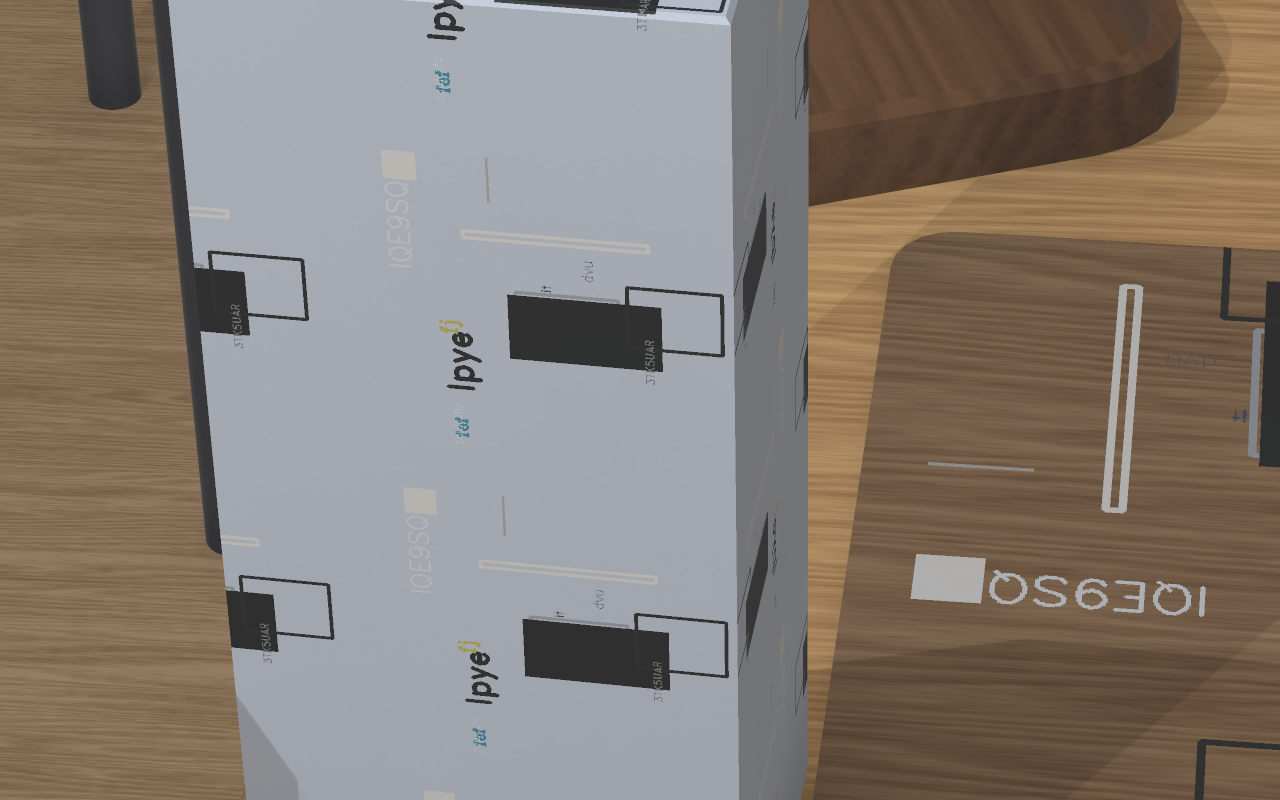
The depth at the spot at pixel (x=466, y=695) is 27.5 inches.
The depth at the spot at pixel (x=935, y=595) is 32.5 inches.
The spot at pixel (x=306, y=768) has a depth from the camera of 28.0 inches.
The range from the camera to the spot at pixel (x=1064, y=285) is 35.3 inches.
Looking at the spot at pixel (x=161, y=619) and the spot at pixel (x=391, y=414), the one further back is the spot at pixel (x=161, y=619).
From the spot at pixel (x=306, y=768) to the spot at pixel (x=466, y=695) it is 1.2 inches.
